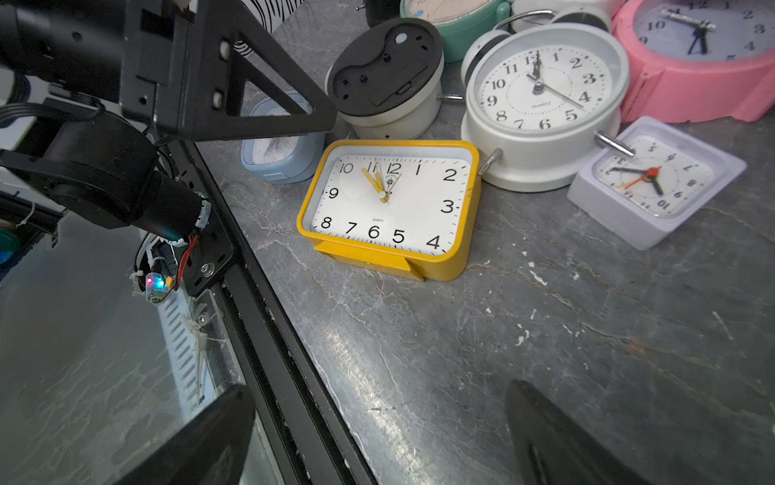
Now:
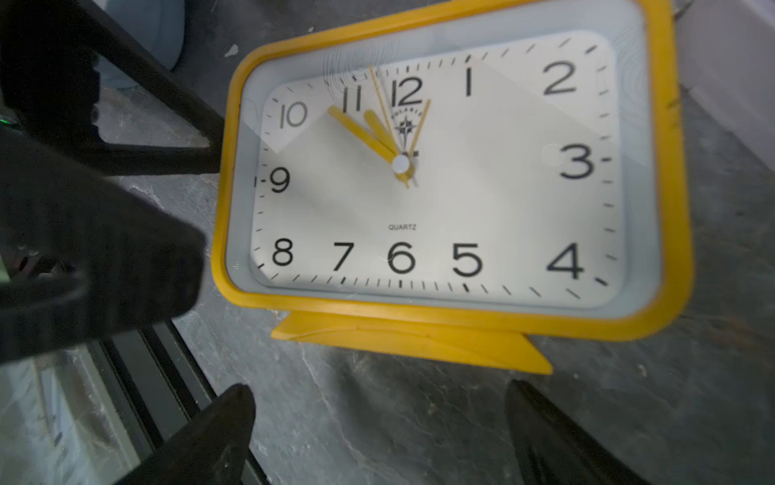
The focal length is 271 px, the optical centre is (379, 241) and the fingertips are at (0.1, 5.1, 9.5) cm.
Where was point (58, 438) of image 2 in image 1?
[202, 399]
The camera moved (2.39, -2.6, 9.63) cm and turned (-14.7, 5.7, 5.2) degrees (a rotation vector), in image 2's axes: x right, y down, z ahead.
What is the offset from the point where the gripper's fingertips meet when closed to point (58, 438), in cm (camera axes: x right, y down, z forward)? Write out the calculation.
Same point in image 1: (202, 399)
Lens distortion: small
Without the rotation = (202, 399) rotated by (14.7, -5.7, -5.2) degrees = (196, 338)
Parallax in x = 196 - 58 = 138 px
Pixels from centre = 196 - 379 = -183 px
Depth = (focal length * move right - pixels from centre * move ahead) / parallax = (271 * 2.39 - (-183) * 9.63) / 138 = (647.69 - (-1762.29)) / 138 = 2409.98 / 138 = 17.5 cm
Right of the camera ~ -20.8 cm
Down from the camera ~ 11.9 cm
Offset = (right, down, depth) - fingertips = (-20.8, 11.9, 17.5) - (0.1, 5.1, 9.5) = (-20.9, 6.8, 8.0) cm
Between the fingers? no
